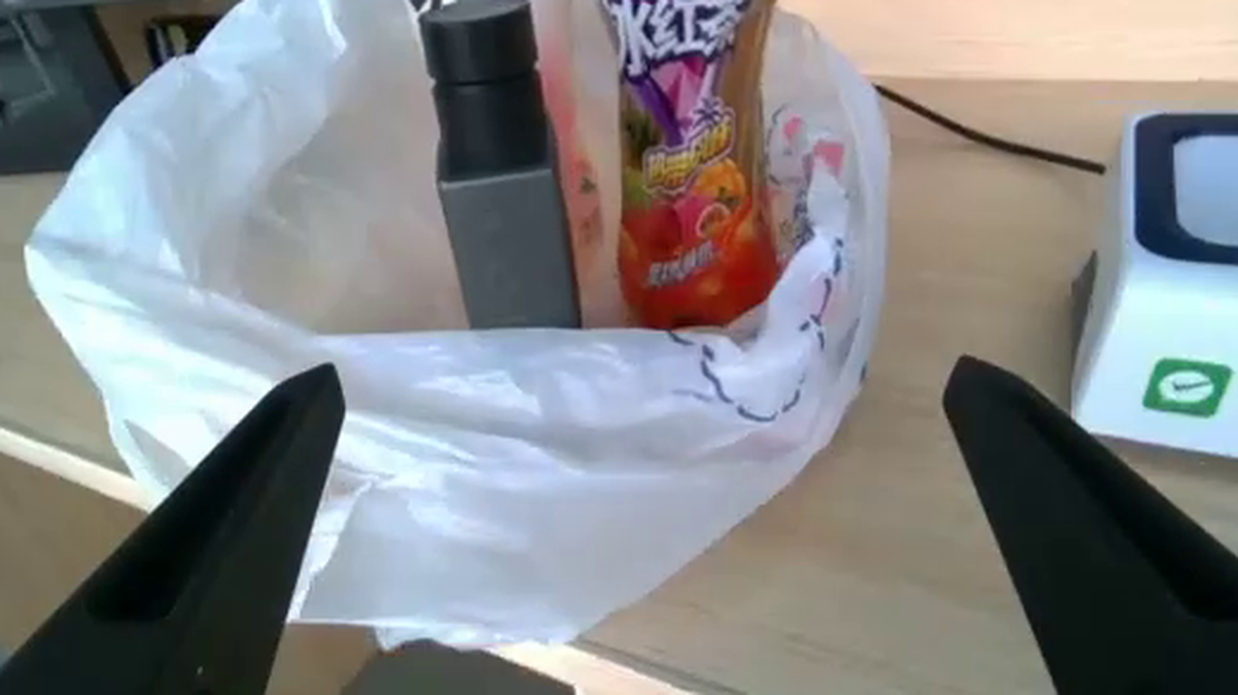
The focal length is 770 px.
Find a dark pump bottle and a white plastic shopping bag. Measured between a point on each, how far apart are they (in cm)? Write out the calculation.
Dark pump bottle: pixel (501, 167), depth ≈ 20.4 cm
White plastic shopping bag: pixel (524, 443), depth ≈ 20.3 cm
Offset across the image ≈ 7.4 cm
Depth offset = 20.4 - 20.3 = 0.1 cm
Straight-line distance = sqrt(offset across the image^2 + depth offset^2) = sqrt(7.4^2 + 0.1^2) = 7.4 cm
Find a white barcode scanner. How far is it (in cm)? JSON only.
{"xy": [1229, 263], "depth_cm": 21.9}
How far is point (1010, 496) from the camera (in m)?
0.105
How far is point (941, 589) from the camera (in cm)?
21.4
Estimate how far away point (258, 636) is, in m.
0.090
